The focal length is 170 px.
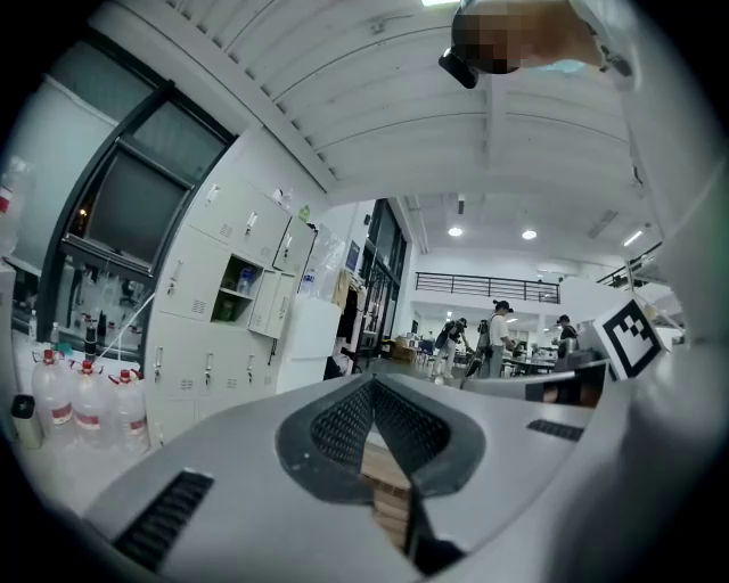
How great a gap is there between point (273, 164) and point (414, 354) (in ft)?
17.787

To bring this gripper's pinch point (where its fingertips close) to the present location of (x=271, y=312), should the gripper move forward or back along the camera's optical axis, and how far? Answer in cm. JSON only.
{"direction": "forward", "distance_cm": 88.0}

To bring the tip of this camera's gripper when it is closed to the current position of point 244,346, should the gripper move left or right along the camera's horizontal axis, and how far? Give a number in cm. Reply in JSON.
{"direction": "left", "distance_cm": 79.4}

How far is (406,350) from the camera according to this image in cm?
500.7

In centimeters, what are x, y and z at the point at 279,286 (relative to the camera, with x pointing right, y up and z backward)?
(-55.4, 2.7, -102.9)

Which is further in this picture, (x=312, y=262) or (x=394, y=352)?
(x=394, y=352)

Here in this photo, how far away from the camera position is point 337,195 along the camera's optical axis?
203.7cm

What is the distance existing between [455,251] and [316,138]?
21.592ft

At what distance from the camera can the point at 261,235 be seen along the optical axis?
1.000 metres

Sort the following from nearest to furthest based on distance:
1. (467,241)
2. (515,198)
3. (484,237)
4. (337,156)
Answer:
(337,156), (515,198), (484,237), (467,241)

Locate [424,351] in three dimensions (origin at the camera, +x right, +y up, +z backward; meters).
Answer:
(1.888, -1.993, -5.309)

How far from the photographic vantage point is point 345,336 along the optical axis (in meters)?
2.394

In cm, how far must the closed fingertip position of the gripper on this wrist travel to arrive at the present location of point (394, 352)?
526.5

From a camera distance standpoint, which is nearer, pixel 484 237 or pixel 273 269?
pixel 273 269

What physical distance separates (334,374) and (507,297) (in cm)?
659.0

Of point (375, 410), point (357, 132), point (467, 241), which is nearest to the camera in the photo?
point (375, 410)

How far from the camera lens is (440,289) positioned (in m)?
6.235

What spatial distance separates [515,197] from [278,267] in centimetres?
575.5

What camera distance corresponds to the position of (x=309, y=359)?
1.367m

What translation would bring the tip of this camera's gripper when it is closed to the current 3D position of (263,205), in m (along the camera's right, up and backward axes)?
(-0.691, 0.619, -0.867)

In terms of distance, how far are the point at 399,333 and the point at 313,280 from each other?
452.8 centimetres

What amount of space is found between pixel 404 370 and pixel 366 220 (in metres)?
3.518

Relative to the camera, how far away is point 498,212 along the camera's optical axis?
424.8 centimetres

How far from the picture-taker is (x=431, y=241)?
6.760m

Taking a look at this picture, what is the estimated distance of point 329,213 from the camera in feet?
7.253

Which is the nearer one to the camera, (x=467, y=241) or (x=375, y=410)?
(x=375, y=410)

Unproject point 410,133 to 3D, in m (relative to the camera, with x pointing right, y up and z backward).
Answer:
(0.418, 1.494, -1.273)
